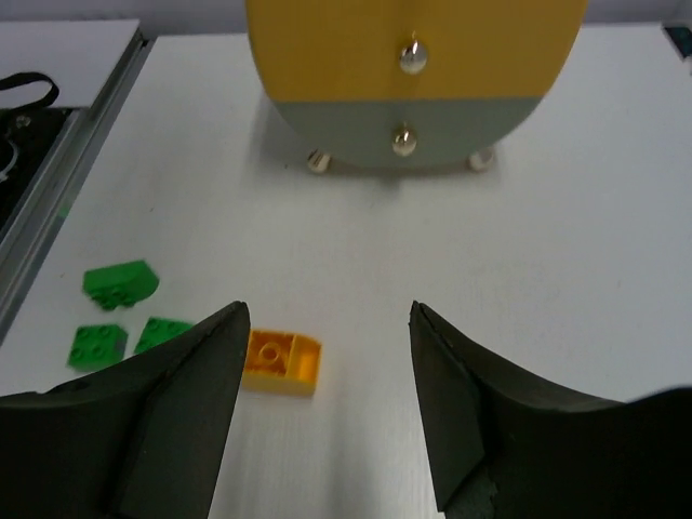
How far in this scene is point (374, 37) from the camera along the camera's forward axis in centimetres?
28.9

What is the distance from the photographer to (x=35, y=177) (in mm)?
431

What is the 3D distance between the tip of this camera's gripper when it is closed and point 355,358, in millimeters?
177

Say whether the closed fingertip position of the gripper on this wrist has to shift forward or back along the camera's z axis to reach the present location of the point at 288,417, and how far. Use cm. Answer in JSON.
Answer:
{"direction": "forward", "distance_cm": 14.7}

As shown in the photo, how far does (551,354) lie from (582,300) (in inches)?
2.22

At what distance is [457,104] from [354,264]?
0.153 metres

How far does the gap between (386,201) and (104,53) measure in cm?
44.4

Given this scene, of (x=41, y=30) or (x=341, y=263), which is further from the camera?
(x=41, y=30)

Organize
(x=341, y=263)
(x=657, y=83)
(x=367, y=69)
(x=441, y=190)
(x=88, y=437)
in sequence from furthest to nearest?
(x=657, y=83) → (x=441, y=190) → (x=341, y=263) → (x=367, y=69) → (x=88, y=437)

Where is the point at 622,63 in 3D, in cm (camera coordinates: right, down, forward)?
(32.8, -24.1, 49.8)

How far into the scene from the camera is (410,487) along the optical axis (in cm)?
27.0

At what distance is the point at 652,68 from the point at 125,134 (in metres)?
0.610

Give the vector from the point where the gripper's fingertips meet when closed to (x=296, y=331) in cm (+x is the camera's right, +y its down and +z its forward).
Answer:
(-3.2, 3.5, 18.2)

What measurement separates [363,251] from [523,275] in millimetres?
135

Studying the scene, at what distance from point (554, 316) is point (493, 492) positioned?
0.292 meters

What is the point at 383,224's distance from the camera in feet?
1.260

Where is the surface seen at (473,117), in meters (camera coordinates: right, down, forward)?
(0.103, -0.120, 0.342)

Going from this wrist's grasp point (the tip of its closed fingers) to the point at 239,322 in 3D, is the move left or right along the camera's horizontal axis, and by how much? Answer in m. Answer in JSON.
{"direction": "left", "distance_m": 0.029}

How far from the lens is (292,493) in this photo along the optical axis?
27.1cm

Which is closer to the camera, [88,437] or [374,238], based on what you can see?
[88,437]

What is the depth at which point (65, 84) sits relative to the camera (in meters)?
0.515

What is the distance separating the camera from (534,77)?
309 mm

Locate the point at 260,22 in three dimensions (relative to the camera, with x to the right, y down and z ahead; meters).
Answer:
(-0.058, -0.164, 0.282)

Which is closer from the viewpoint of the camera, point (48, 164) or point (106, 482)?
point (106, 482)

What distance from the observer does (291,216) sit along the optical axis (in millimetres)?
394

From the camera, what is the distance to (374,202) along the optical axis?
39.8cm

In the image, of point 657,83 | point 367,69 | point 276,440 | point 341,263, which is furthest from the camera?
point 657,83
